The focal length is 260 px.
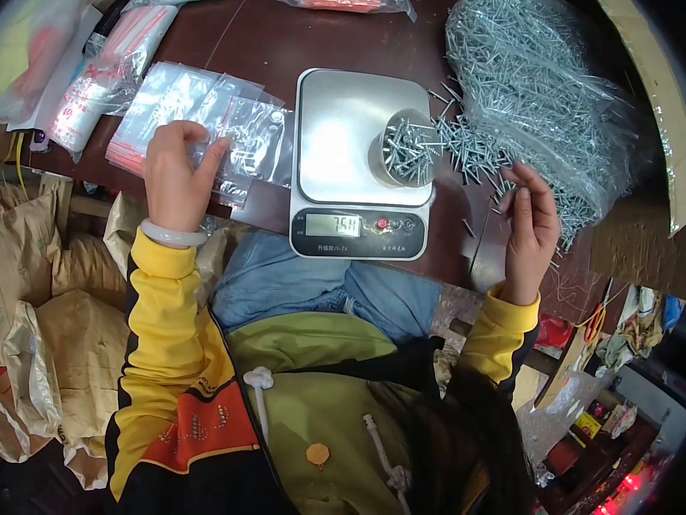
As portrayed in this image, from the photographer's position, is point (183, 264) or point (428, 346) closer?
point (183, 264)

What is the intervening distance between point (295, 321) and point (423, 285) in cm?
18.4

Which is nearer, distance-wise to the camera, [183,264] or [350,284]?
[183,264]

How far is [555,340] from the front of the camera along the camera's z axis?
26.70 inches

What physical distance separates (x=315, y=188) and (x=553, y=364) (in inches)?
33.41

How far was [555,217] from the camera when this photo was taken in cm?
19.4

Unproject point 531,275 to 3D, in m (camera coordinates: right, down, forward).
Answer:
(0.187, 0.018, 0.212)

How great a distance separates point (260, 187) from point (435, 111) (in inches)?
9.17

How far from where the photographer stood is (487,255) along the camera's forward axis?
33.0cm

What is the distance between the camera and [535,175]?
0.638 feet

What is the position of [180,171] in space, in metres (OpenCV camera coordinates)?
(-0.138, -0.074, 0.186)

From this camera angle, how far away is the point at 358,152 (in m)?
0.242

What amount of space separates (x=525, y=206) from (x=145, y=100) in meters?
0.441

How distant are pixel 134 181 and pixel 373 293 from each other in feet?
1.184

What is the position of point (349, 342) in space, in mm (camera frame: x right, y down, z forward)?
(8, 99, 299)

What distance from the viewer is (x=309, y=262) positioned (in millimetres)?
333

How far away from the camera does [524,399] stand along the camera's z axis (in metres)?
1.320

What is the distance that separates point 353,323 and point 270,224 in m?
0.161

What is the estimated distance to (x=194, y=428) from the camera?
0.490ft

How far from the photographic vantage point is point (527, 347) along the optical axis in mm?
247
